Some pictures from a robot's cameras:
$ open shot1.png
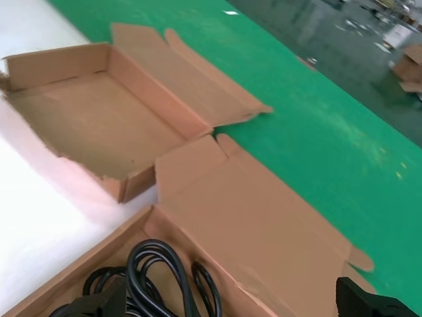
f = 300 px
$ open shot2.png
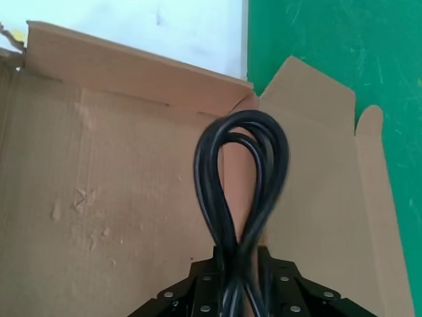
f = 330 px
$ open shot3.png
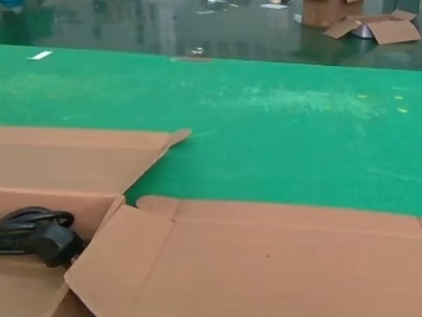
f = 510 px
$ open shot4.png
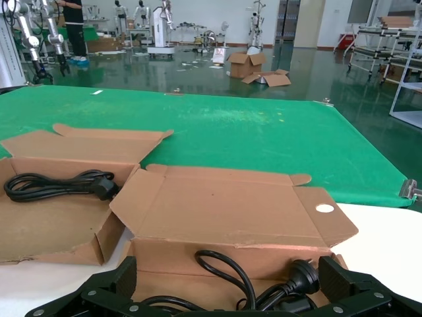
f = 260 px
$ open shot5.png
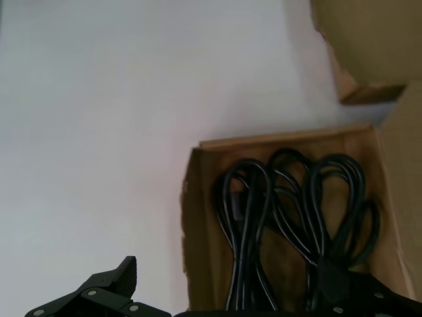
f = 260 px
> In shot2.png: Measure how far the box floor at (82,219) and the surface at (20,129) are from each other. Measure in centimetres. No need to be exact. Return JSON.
{"answer_cm": 8}
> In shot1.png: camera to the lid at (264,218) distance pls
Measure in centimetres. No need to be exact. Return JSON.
{"answer_cm": 40}
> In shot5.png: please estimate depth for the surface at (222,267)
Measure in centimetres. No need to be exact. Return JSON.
{"answer_cm": 29}
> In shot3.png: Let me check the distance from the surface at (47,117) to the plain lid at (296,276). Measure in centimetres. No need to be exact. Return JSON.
{"answer_cm": 48}
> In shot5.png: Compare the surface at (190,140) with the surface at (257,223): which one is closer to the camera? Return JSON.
{"answer": "surface at (257,223)"}
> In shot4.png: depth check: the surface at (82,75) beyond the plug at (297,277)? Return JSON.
{"answer": true}
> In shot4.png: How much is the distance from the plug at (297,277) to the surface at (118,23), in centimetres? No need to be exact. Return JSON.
{"answer_cm": 659}
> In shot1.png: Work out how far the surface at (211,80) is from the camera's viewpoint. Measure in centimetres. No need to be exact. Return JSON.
{"answer_cm": 63}
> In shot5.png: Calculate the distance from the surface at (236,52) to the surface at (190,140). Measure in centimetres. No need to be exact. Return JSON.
{"answer_cm": 13}
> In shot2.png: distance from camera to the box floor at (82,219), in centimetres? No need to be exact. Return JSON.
{"answer_cm": 24}
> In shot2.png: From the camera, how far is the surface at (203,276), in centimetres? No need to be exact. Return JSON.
{"answer_cm": 13}
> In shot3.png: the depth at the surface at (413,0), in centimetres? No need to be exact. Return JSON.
{"answer_cm": 452}
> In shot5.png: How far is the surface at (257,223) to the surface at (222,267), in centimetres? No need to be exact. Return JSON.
{"answer_cm": 7}
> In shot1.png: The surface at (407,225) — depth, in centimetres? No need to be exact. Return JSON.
{"answer_cm": 53}
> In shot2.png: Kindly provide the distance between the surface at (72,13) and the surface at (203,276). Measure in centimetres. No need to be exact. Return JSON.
{"answer_cm": 25}
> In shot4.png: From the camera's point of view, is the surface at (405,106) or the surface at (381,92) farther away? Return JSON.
{"answer": "surface at (381,92)"}
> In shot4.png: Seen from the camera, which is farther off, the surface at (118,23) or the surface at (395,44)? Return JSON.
{"answer": "surface at (118,23)"}
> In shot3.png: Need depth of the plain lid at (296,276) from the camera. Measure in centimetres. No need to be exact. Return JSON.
{"answer_cm": 37}
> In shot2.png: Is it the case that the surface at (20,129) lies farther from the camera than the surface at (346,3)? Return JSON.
{"answer": false}
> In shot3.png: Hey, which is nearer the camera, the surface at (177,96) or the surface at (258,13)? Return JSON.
{"answer": "surface at (177,96)"}
